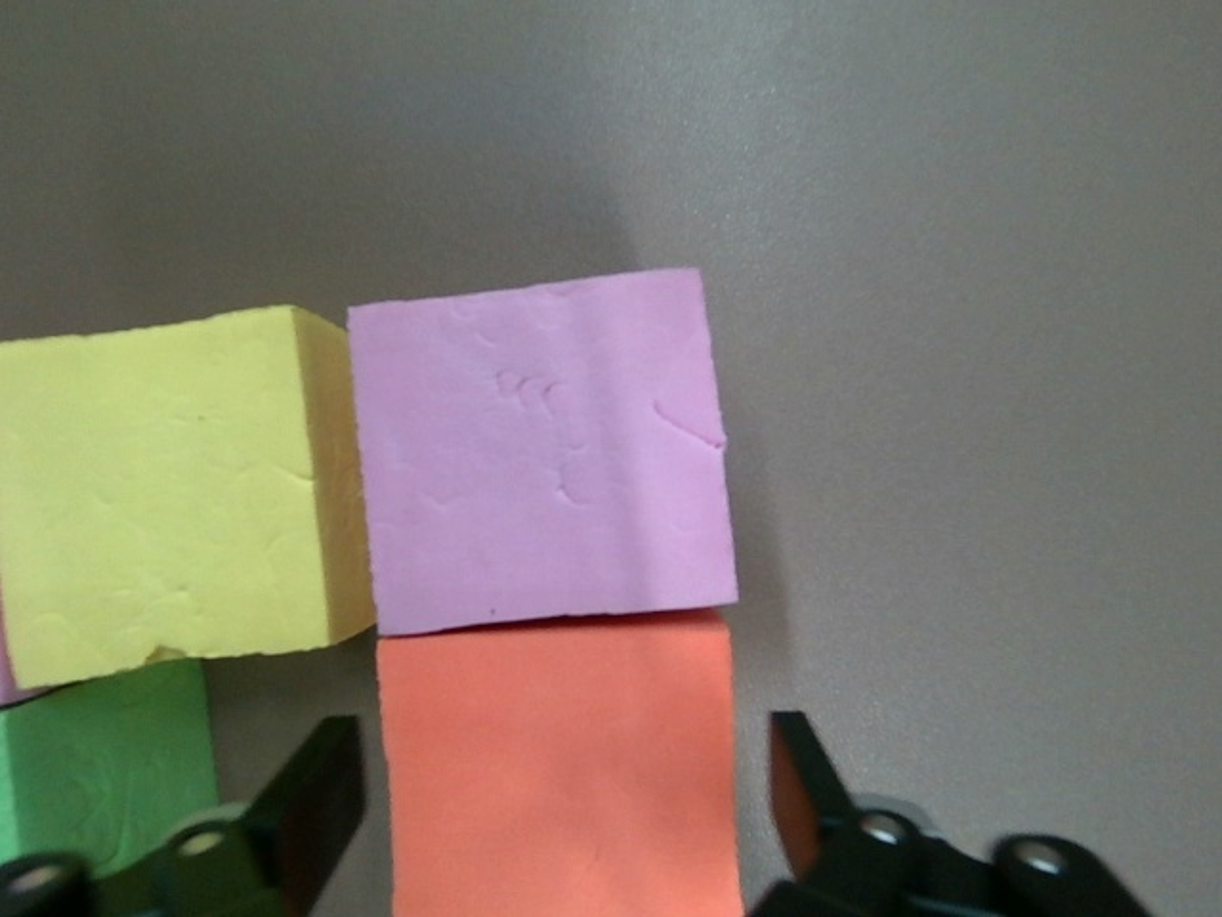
If the orange block at column 562, row 749 tows the yellow block at column 184, row 511 behind it, which way is the pair heading in the image, left or right?
right
Reading the image from its right edge, does the orange block at column 562, row 749 come later than the yellow block at column 184, row 511?
no
